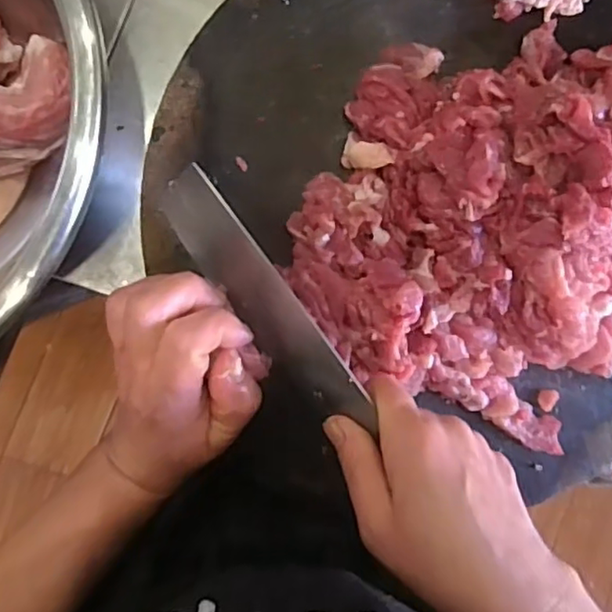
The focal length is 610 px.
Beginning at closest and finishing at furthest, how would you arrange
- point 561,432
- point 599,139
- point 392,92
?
point 599,139 → point 392,92 → point 561,432

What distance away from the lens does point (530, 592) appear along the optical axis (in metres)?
0.27

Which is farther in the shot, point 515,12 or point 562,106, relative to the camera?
point 515,12

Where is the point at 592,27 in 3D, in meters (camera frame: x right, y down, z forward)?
(0.172, -0.166, 0.331)

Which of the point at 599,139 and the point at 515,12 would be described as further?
the point at 515,12

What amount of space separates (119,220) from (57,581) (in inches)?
7.40

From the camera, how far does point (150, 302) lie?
0.29 metres

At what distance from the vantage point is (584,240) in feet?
0.98

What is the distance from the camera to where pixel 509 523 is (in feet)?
0.93

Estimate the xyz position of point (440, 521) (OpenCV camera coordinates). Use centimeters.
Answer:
(5.9, 8.9, 27.8)

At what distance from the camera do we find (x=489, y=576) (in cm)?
27.0

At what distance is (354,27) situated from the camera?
1.079ft

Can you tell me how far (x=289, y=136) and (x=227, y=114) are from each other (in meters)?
0.04

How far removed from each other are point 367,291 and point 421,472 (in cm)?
9.2

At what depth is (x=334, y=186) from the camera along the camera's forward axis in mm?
331

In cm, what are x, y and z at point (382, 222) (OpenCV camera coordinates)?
(4.2, -4.7, 32.6)

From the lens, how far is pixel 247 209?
0.34m

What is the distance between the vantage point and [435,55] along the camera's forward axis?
0.32 m

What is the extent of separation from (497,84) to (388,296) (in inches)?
5.08

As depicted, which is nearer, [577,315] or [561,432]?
[577,315]

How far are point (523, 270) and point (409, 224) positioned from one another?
0.210 ft

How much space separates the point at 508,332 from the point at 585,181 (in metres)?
0.09

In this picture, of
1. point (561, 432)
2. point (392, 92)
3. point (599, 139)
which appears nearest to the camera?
point (599, 139)
